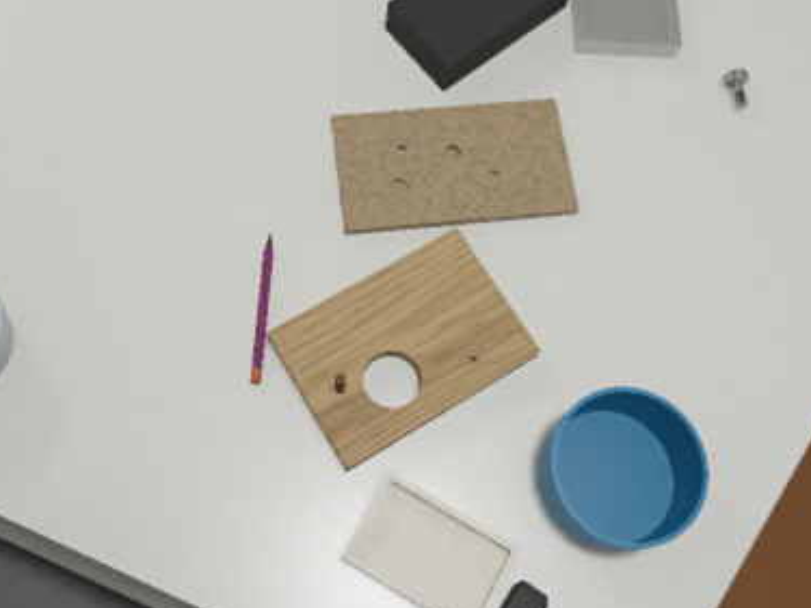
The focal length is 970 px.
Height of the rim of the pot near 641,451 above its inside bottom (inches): 2.0 inches
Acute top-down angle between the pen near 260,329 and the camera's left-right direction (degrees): 88°
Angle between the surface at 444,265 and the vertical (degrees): 90°
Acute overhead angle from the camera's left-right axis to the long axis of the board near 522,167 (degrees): 8°
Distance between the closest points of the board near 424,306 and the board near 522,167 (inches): 0.3 inches
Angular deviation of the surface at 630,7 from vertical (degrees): 90°
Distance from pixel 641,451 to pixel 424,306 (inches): 7.2 inches
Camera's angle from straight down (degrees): 19°
